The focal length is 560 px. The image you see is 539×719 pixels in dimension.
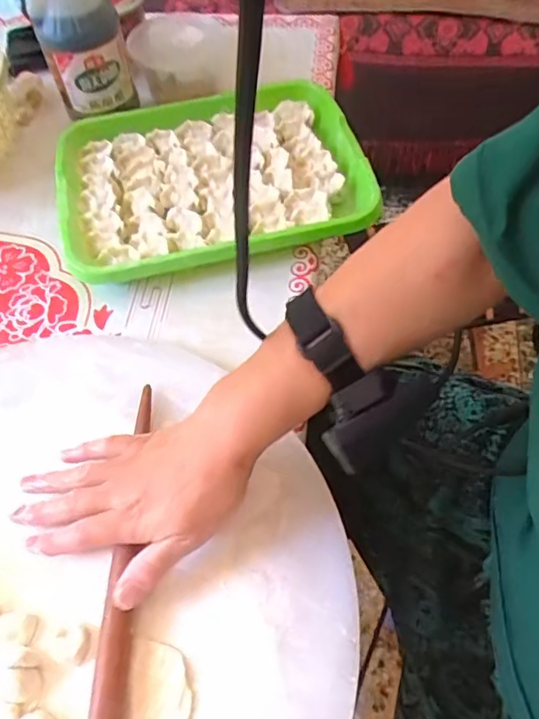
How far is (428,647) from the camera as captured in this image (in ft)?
1.49

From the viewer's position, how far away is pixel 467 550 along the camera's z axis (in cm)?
47.0

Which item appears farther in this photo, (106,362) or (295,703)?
(106,362)

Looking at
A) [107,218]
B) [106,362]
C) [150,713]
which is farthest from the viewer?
[107,218]

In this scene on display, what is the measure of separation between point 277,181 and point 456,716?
0.50 metres

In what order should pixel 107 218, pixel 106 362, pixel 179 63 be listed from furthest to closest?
pixel 179 63, pixel 107 218, pixel 106 362

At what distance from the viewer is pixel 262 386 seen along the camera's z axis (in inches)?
13.31

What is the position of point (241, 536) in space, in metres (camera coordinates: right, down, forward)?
(-0.020, 0.125, 0.395)

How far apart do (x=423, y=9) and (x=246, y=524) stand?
45.26 inches

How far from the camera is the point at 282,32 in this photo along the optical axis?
2.561ft

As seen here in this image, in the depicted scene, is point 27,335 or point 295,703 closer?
point 295,703

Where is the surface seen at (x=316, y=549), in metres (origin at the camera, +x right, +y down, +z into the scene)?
(0.032, 0.131, 0.384)

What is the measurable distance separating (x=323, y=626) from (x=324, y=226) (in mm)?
346

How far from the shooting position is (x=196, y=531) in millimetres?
351

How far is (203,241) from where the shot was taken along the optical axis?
21.51 inches

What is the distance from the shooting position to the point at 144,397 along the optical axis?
456 mm

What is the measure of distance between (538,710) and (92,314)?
1.514 feet

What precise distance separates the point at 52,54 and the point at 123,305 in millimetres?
282

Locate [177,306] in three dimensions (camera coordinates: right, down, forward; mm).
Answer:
(-87, -50, 525)

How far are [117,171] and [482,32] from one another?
0.87 metres

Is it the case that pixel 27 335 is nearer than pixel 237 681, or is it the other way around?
pixel 237 681

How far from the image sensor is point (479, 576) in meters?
0.44

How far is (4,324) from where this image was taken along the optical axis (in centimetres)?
52.5
